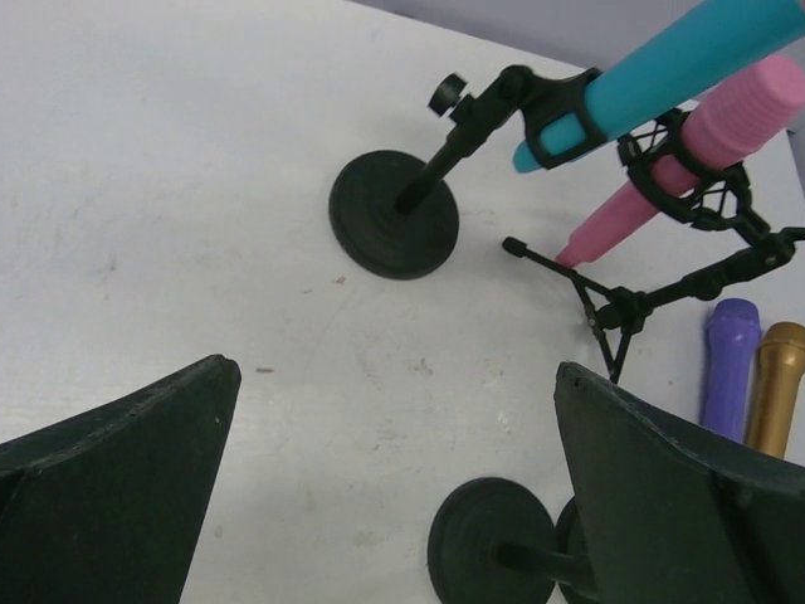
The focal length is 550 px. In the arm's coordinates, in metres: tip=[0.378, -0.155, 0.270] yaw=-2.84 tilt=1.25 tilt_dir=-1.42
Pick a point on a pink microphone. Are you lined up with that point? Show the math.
Pink microphone: pixel (761, 97)
Going straight down, the gripper lands at: (252, 442)
Offset right in the image ≈ 0.214 m
Offset up in the image ≈ 0.173 m
Image right, in the arm's axes = (cos(yaw), sin(yaw)) = (cos(-2.84), sin(-2.84)) = (-0.955, -0.297)
Image up, in the arm's axes = (-sin(yaw), cos(yaw)) = (0.297, -0.955)
Move = offset right × image right + offset up × image up = 0.214 × (-0.955, -0.297) + 0.173 × (0.297, -0.955) = (-0.153, -0.229) m
Goal = tip + move = (0.378, -0.155) + (-0.153, -0.229) = (0.225, -0.384) m
Length of the move = √((-0.153)² + (-0.229)²) = 0.275 m
Lined up (within 0.02 m)? 0.275 ≥ 0.02, so no
